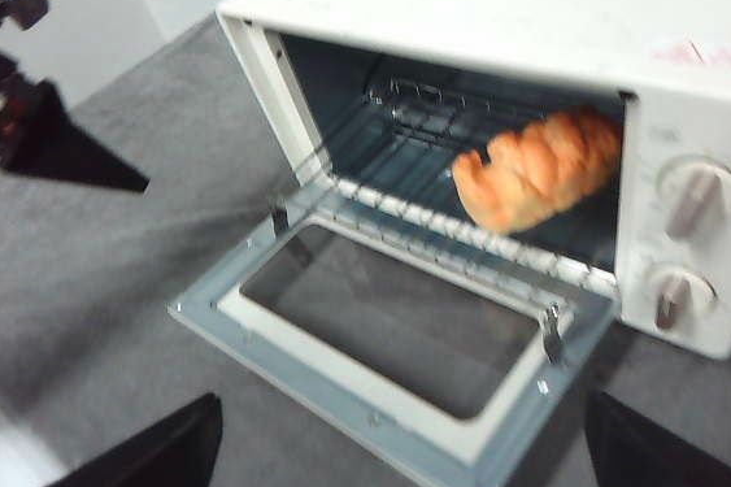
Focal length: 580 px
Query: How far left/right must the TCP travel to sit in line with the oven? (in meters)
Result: Looks like 0.024 m right.
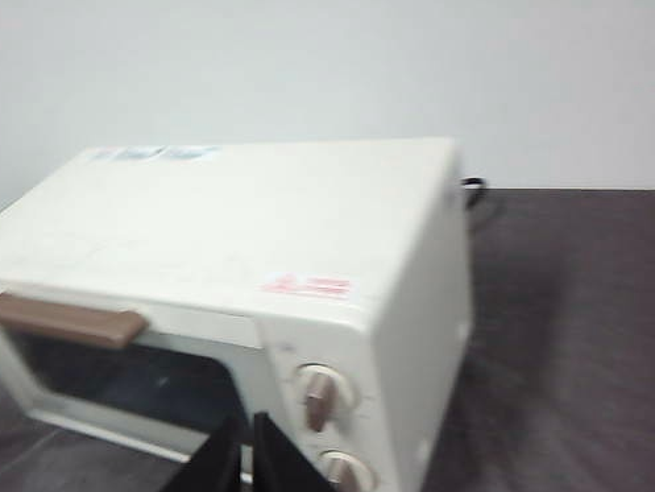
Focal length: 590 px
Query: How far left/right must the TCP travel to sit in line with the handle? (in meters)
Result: Looks like 0.085 m left.
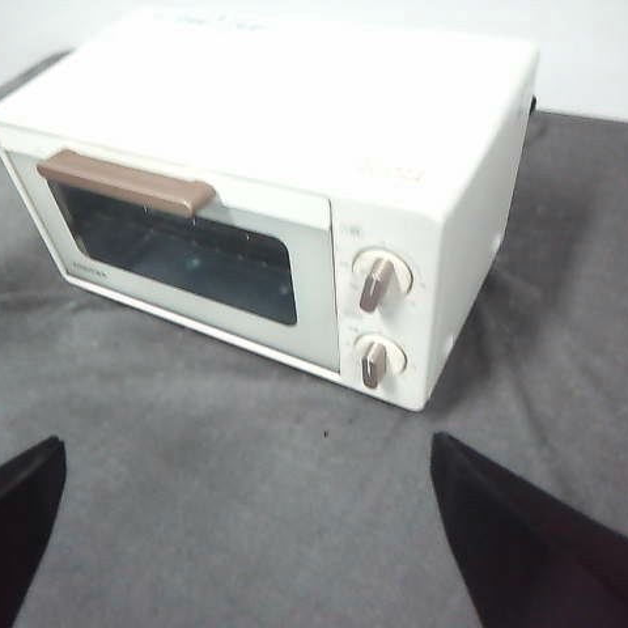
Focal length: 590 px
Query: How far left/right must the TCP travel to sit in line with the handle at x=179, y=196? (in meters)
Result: Looks like 0.043 m left.
